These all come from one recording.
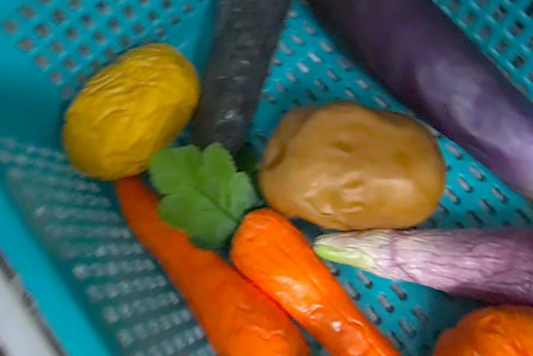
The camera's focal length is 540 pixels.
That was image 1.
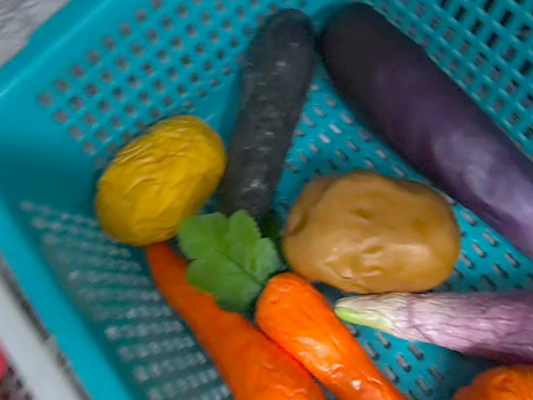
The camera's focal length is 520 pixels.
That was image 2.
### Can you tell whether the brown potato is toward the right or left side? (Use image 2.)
right

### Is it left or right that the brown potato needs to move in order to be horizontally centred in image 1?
left

